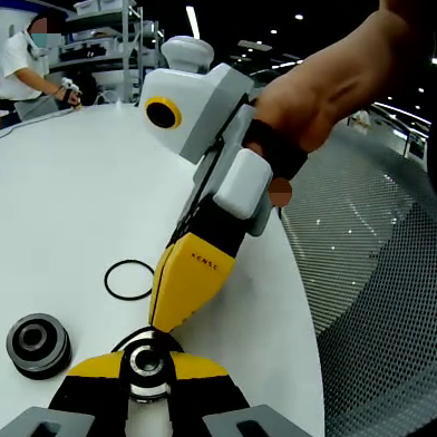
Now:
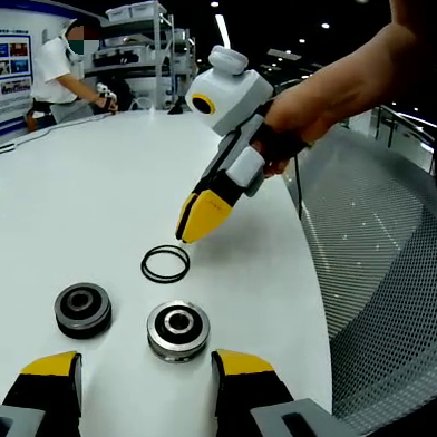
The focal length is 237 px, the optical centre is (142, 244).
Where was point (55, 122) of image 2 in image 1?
[19, 119]
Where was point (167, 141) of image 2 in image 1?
[133, 135]
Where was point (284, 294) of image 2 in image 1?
[267, 310]
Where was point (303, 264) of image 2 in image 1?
[286, 271]
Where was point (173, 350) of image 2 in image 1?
[141, 395]
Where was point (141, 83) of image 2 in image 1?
[107, 76]
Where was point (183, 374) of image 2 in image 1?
[156, 415]
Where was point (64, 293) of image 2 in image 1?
[15, 328]
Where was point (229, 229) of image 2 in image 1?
hidden
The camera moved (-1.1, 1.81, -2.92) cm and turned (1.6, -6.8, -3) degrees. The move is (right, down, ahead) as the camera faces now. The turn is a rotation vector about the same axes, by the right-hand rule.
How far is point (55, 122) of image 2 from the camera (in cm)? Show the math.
Same point in image 1: (19, 119)
Lens distortion: too large to triangulate
Estimated depth ≈ 138.9 cm
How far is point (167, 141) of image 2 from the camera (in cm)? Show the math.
Same point in image 1: (133, 135)
Lens distortion: too large to triangulate
Estimated depth ≈ 64.6 cm
